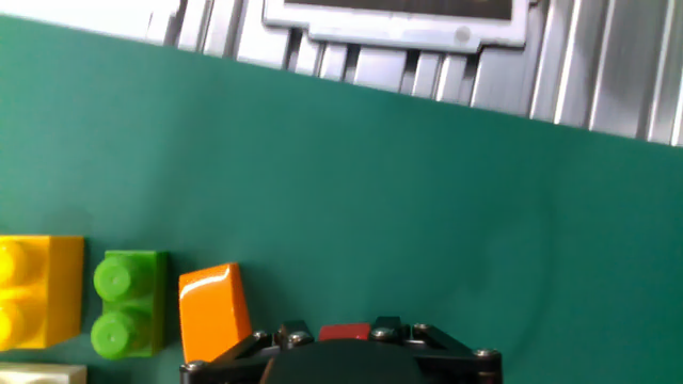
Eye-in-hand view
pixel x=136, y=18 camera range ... 0.345 meters
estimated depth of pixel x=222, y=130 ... 0.348 meters
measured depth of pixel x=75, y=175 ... 0.353 meters
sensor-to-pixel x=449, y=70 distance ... 0.343 meters
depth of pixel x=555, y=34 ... 0.340 meters
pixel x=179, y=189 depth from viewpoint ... 0.351 meters
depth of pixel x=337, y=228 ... 0.344 meters
